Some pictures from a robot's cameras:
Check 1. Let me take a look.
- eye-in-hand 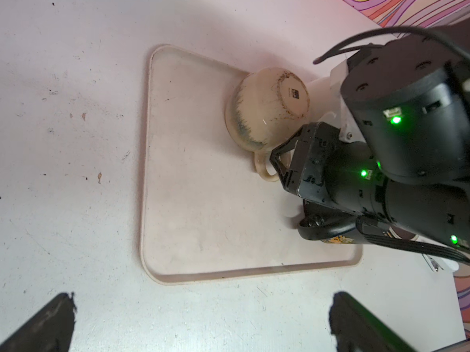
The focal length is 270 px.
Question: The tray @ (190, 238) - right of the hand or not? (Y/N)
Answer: N.

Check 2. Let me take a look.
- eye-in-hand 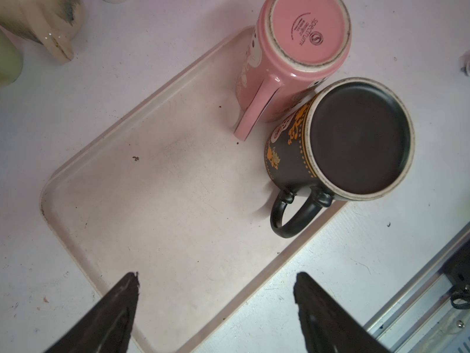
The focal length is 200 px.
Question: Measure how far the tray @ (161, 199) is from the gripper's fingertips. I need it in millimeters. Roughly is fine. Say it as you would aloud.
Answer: One hundred eighty-six millimetres.

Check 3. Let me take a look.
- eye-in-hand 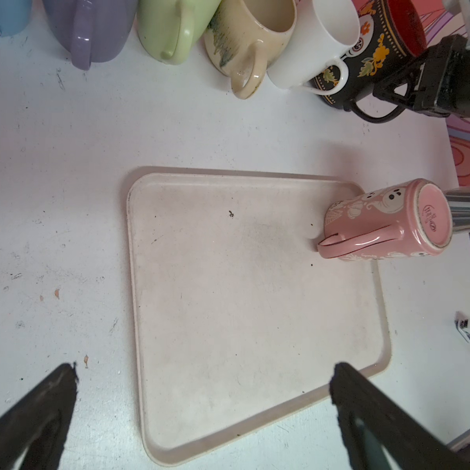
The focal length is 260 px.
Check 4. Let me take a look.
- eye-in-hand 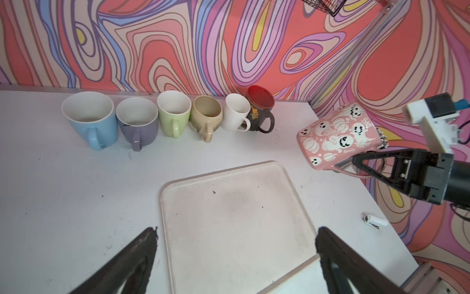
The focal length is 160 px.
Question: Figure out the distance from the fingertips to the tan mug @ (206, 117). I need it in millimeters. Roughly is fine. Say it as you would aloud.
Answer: Three hundred eighty-one millimetres.

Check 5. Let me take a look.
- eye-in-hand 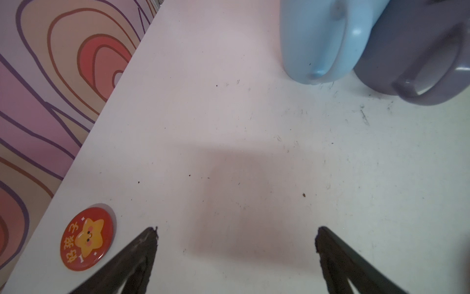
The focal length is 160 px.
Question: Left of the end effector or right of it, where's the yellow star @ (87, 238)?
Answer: Left.

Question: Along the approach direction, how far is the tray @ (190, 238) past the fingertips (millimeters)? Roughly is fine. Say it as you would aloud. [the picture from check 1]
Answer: One hundred seventy-four millimetres.

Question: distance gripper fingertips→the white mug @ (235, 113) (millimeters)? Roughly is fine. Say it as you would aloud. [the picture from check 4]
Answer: Four hundred twelve millimetres.

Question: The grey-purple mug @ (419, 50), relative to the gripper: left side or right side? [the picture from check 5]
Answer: Right.

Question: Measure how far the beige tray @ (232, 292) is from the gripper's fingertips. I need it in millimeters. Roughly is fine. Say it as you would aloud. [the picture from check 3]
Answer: Two hundred nineteen millimetres.

